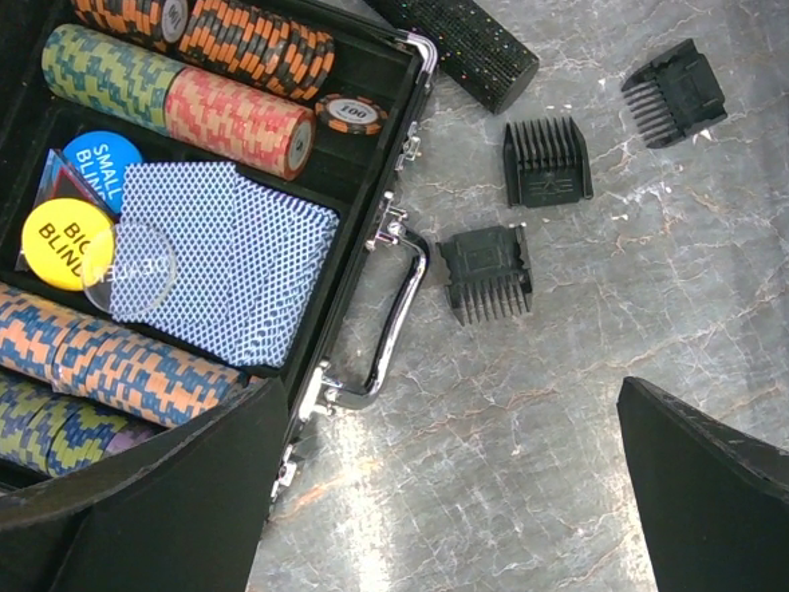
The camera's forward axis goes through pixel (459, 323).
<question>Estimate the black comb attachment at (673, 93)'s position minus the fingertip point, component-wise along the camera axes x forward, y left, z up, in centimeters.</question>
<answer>19.2, -12.8, 15.4</answer>
